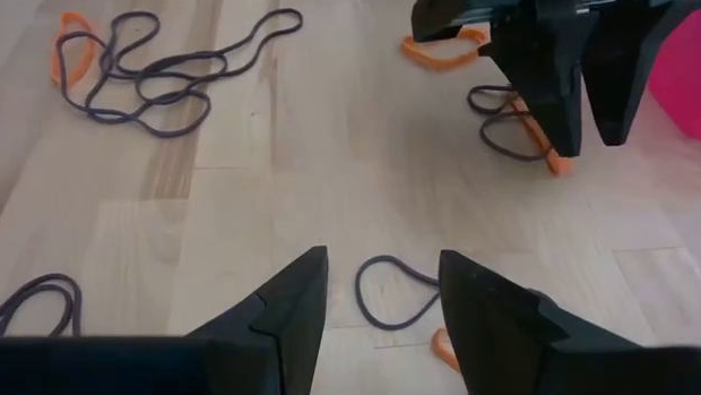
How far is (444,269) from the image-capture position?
0.326 feet

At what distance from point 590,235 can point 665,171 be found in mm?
85

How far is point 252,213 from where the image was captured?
19.9 cm

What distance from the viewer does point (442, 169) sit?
0.737ft

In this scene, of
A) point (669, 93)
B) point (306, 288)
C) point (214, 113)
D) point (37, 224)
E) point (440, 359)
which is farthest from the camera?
point (669, 93)

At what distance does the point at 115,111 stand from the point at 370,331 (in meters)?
0.200

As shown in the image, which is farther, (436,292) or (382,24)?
(382,24)

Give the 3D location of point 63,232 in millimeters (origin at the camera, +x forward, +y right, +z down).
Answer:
(185, -146, 18)

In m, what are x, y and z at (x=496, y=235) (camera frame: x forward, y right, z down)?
(0.201, 0.081, 0.021)

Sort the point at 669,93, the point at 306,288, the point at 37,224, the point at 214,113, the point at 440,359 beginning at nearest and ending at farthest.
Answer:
the point at 306,288
the point at 440,359
the point at 37,224
the point at 214,113
the point at 669,93

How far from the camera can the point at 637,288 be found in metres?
0.189

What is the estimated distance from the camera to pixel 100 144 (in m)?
0.217

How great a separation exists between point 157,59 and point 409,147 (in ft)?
0.626

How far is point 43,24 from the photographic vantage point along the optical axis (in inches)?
10.78

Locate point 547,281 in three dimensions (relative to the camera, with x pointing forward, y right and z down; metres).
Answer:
(0.188, 0.102, 0.043)

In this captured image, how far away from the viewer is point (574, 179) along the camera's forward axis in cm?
22.7

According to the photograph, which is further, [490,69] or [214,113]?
[490,69]

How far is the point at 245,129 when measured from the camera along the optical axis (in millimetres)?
231

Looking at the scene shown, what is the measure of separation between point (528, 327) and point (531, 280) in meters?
0.142

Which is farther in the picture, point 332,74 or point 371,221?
point 332,74

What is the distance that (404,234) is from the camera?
0.198 m

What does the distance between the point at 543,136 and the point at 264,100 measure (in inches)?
7.42

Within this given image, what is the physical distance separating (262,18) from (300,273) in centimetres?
27.2
